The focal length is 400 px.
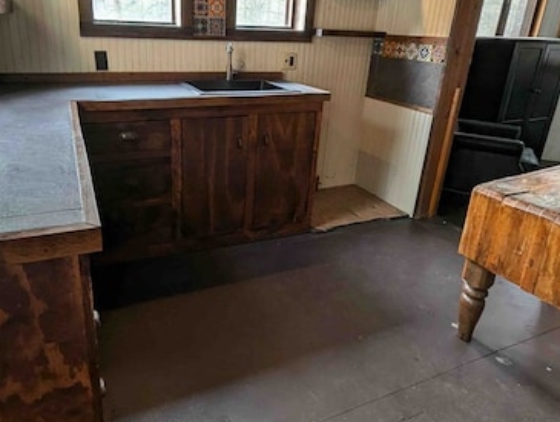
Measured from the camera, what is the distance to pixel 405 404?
167 cm

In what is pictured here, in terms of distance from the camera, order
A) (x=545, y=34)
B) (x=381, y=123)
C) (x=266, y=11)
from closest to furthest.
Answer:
(x=266, y=11) < (x=381, y=123) < (x=545, y=34)

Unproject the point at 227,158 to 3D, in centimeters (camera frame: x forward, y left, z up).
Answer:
(232, 32, 32)

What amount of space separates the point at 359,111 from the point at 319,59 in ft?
2.07

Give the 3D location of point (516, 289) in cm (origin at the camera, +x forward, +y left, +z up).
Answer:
(246, -130, -41)

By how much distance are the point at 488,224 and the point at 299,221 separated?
1295 mm

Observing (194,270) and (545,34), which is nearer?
(194,270)

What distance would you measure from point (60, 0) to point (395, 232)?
8.71ft

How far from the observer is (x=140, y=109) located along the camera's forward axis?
6.43 feet

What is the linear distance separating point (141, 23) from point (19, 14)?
71 centimetres

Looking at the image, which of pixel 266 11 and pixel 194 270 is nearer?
pixel 194 270

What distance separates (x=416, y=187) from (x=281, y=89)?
1.30 m

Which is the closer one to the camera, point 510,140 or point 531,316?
point 531,316

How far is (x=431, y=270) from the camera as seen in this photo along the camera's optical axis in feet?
8.42

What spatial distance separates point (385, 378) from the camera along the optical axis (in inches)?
69.9

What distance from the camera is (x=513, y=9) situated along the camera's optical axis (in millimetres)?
4037

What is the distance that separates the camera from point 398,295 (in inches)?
90.7

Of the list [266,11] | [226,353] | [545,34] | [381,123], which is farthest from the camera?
[545,34]

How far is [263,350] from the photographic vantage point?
6.02 feet

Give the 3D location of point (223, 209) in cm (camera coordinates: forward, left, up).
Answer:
(246, 36, 2)

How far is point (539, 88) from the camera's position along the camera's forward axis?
12.3ft

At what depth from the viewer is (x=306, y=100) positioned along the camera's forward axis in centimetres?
241

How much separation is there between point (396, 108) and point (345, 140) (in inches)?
21.4
